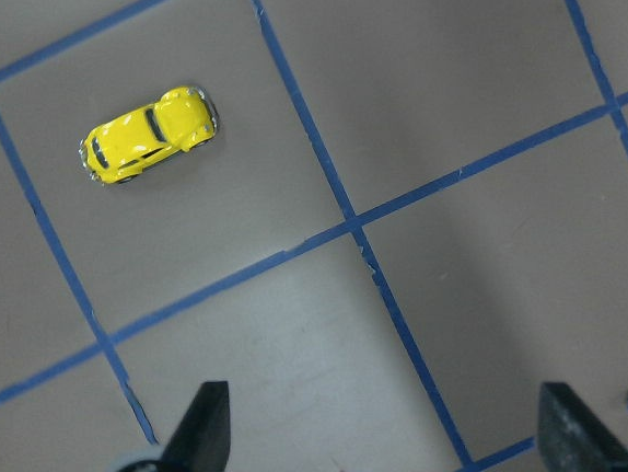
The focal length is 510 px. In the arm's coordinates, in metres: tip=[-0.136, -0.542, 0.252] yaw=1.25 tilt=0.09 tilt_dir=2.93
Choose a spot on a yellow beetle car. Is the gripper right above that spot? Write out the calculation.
Yellow beetle car: pixel (176, 124)
Where the gripper would land: (361, 269)
Offset right in the image ~ -0.143 m
Offset up in the image ~ 0.121 m
Image right, in the arm's axes = (cos(yaw), sin(yaw)) = (cos(1.25), sin(1.25)) = (0.315, 0.949)
Image up, in the arm's axes = (-sin(yaw), cos(yaw)) = (-0.949, 0.315)
Move = offset right * image right + offset up * image up = -0.143 * (0.315, 0.949) + 0.121 * (-0.949, 0.315) = (-0.160, -0.098) m
Goal = tip + move = (-0.136, -0.542) + (-0.160, -0.098) = (-0.296, -0.640) m
Distance to move = sqrt((-0.160)**2 + (-0.098)**2) = 0.188 m
Lined up (within 0.02 m)? 0.188 >= 0.02, so no
